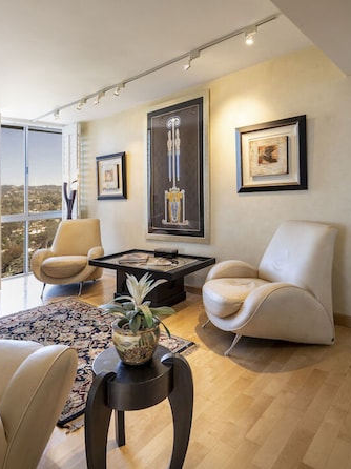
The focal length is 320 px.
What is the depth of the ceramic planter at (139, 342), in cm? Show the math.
Endpoints: (111, 338), (159, 338)
Real size ≈ 19.9 cm
Apparent size = 159 - 111 = 48 px
Distance from the camera = focal length · real size / apparent size = 320 · 19.9 / 48 = 132.7 cm
